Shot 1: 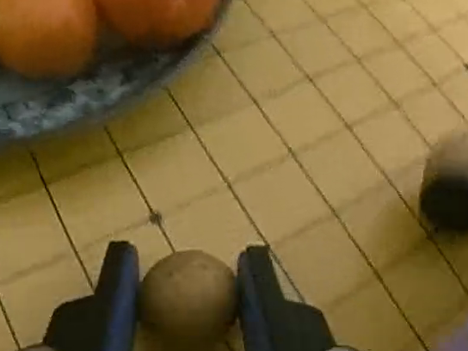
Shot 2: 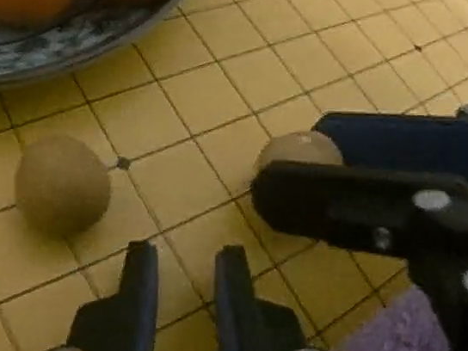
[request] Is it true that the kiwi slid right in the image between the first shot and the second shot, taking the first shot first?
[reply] no
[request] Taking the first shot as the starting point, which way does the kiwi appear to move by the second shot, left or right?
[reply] left
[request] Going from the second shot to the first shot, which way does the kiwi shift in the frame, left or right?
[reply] right
